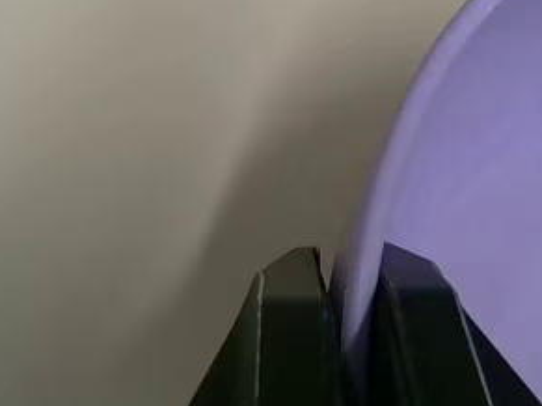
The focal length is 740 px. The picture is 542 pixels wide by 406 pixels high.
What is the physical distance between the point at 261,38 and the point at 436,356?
10.3cm

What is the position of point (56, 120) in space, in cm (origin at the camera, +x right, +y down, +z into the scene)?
(-4.2, -1.6, 14.7)

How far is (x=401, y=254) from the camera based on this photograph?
0.081 meters

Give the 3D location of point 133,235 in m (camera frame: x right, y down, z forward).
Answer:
(-0.026, 0.006, 0.143)

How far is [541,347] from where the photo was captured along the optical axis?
127 mm

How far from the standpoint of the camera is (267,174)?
14.9cm

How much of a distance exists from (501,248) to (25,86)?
0.097 meters

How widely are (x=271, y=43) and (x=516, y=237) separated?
6.5 centimetres

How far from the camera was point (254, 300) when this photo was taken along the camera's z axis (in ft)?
0.238

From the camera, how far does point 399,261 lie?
0.078 m

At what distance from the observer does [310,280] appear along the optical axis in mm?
75

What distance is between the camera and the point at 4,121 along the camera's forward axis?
0.146 m

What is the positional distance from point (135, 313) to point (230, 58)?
0.056m

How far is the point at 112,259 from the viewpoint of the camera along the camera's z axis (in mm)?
141

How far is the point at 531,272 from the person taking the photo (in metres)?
0.127

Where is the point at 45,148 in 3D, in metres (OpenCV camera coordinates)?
(-0.044, -0.011, 0.145)
